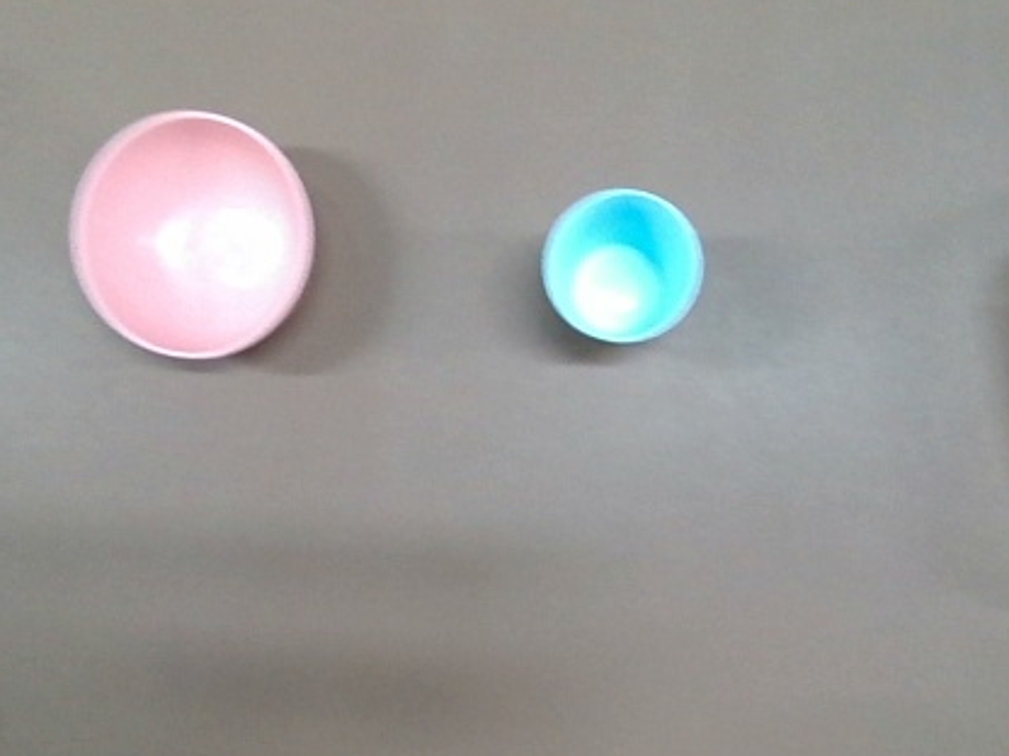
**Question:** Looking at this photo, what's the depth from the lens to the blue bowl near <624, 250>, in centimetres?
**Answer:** 54.3 centimetres

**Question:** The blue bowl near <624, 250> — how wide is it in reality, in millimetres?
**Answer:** 86 millimetres

